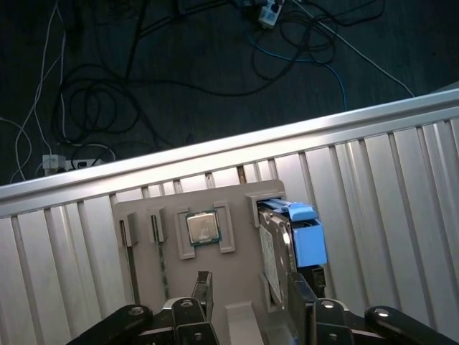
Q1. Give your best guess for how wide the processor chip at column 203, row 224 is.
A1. Close to 0.033 metres.

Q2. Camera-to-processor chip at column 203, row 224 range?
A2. It's 0.327 metres away.

